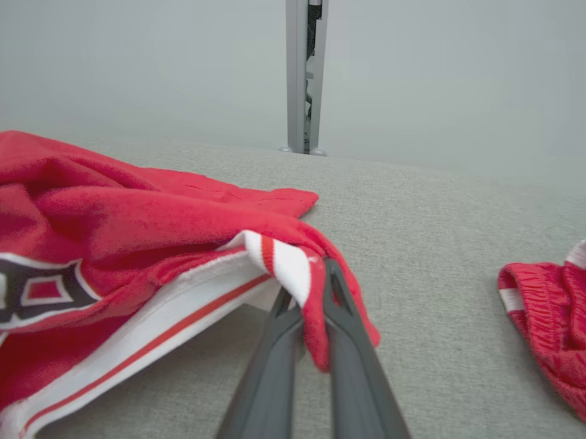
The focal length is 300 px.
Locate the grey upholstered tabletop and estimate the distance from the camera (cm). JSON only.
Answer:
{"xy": [438, 202], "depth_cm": 28.3}

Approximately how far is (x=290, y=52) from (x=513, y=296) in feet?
1.72

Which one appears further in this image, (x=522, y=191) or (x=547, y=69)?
(x=547, y=69)

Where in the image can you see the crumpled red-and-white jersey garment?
(103,202)

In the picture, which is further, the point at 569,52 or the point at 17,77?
the point at 17,77

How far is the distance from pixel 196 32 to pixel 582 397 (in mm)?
661

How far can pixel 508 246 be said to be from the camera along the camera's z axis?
231mm

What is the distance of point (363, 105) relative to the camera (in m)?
0.59

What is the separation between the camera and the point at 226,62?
57.2 centimetres

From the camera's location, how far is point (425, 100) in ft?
1.84

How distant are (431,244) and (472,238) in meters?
0.04

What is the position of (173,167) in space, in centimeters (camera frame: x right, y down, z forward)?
(-11.9, -5.1, 31.0)

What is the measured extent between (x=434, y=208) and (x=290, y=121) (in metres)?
0.42

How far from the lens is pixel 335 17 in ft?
1.69

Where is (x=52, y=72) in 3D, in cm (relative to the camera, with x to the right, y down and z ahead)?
(-47.7, -29.3, 62.8)

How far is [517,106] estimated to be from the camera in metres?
0.53

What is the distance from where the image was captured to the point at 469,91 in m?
0.54

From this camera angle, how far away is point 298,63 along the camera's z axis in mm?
562

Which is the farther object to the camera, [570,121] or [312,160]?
[570,121]
